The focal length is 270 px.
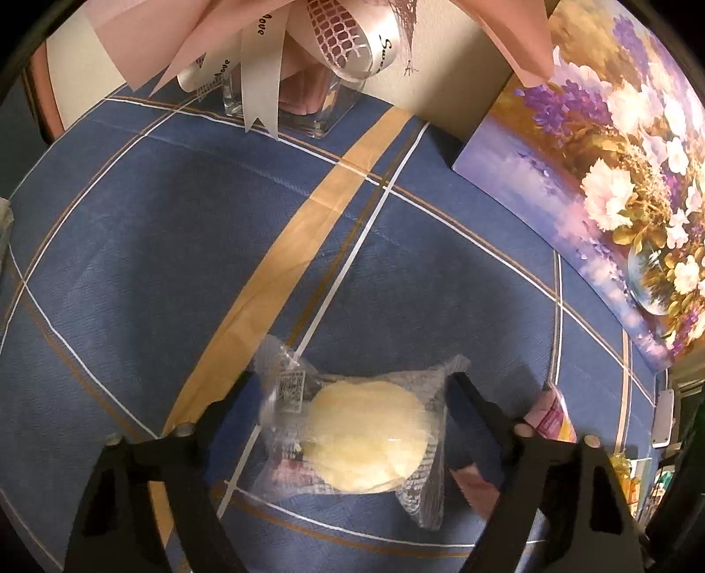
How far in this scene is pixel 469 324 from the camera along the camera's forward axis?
17.4 cm

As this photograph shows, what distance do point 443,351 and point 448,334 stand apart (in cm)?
1.2

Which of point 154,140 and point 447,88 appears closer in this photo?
point 154,140

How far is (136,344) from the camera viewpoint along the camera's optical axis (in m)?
0.116

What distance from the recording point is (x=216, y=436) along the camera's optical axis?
6.3 centimetres

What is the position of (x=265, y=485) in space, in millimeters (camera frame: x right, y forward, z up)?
(-44, 111, -94)

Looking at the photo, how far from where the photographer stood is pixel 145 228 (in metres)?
0.139

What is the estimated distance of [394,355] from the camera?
153 mm

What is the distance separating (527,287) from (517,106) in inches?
6.49

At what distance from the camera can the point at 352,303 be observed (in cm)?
15.8

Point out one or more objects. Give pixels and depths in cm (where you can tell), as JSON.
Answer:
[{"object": "clear-wrapped pale yellow round cake", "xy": [365, 441]}, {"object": "blue checked tablecloth", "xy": [176, 247], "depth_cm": 14.1}]

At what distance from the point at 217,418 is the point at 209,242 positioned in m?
0.117

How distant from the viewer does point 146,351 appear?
0.383 feet

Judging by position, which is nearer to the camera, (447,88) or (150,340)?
(150,340)

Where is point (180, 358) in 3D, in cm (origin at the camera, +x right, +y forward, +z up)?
(-9.1, 12.2, -3.0)

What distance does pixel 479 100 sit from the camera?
219 mm

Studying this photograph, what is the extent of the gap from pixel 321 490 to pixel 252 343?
8.2 cm

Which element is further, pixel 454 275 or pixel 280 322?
pixel 454 275
